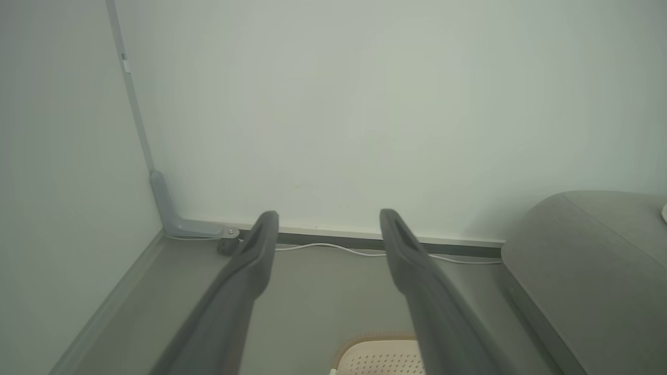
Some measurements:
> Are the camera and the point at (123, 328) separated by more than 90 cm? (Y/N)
N.
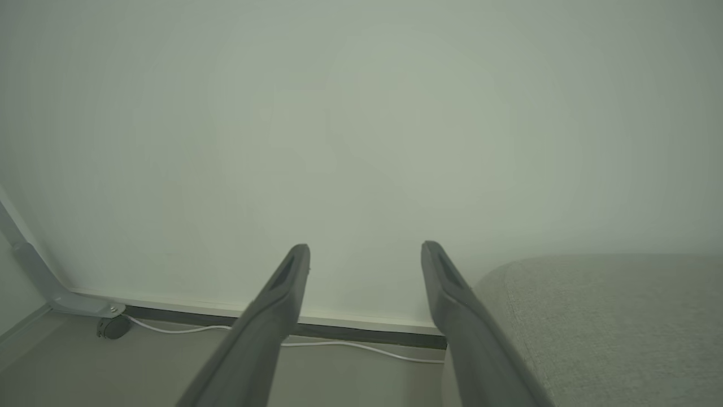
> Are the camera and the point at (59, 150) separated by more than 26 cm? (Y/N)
Y.
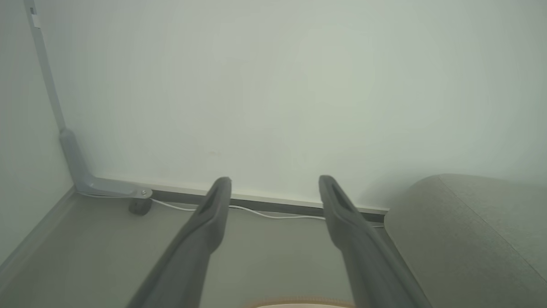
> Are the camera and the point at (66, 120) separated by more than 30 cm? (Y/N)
Y.
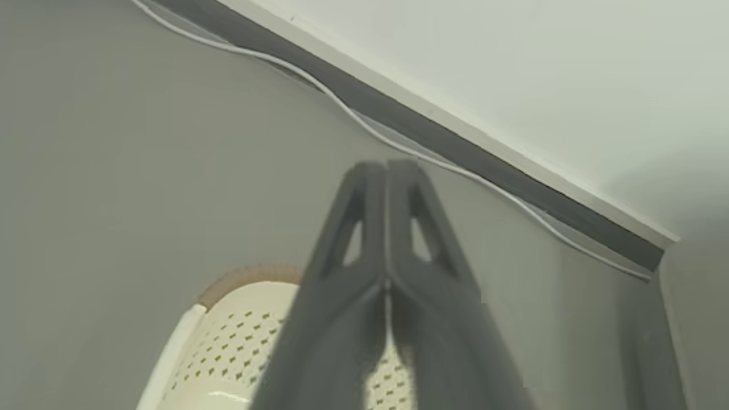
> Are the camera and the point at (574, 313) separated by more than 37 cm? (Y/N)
Y.
